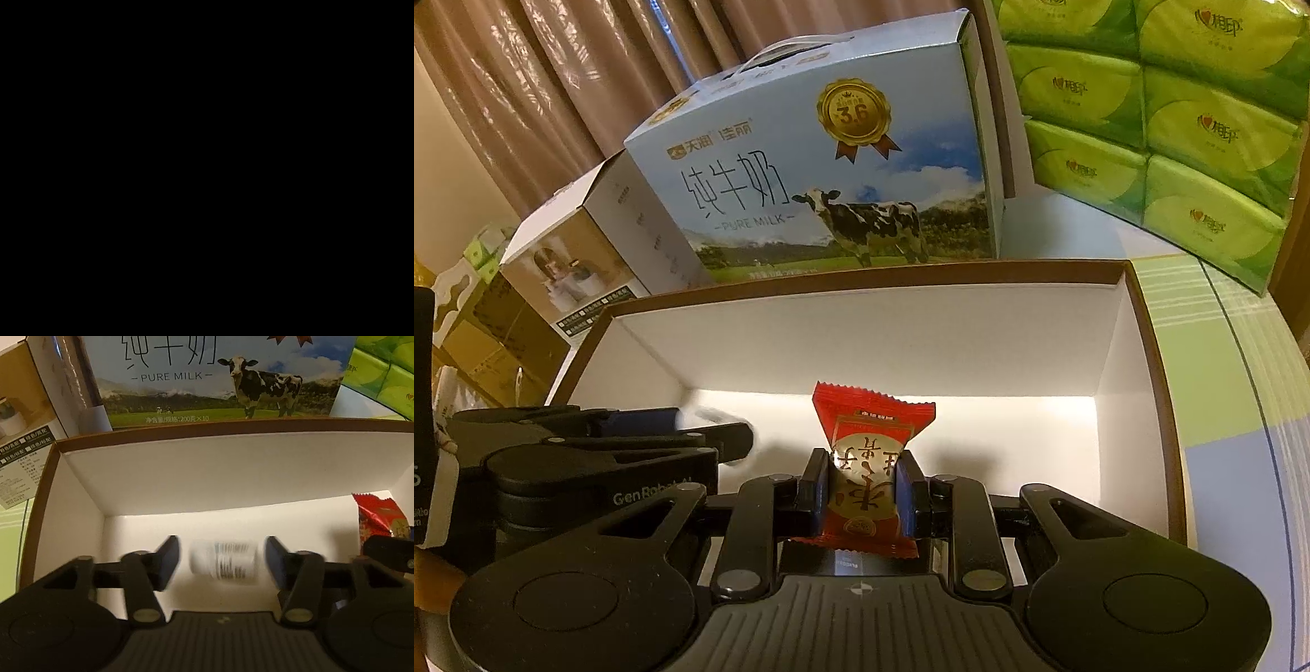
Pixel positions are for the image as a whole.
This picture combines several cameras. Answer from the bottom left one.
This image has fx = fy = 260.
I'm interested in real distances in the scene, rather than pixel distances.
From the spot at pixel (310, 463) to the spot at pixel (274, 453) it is 3.9 centimetres.
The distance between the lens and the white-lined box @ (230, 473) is 20.8 centimetres.
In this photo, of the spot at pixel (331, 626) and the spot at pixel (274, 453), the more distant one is the spot at pixel (274, 453).
